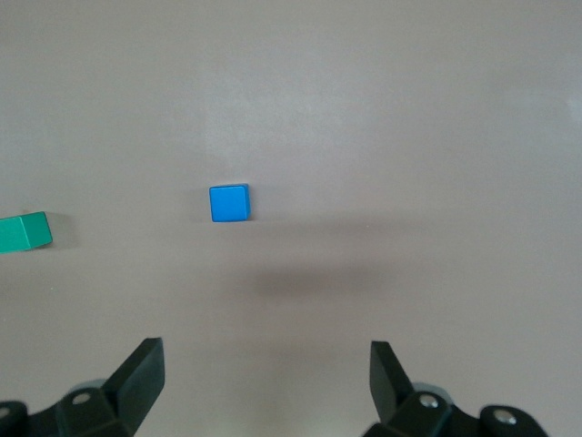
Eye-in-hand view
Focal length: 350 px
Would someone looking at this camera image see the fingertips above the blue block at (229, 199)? no
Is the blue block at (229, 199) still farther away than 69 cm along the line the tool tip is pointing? no
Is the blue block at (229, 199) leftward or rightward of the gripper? left
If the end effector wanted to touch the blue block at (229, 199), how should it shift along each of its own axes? left by 7.5 cm, up by 4.9 cm, forward by 34.0 cm
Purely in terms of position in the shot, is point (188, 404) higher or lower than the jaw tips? lower
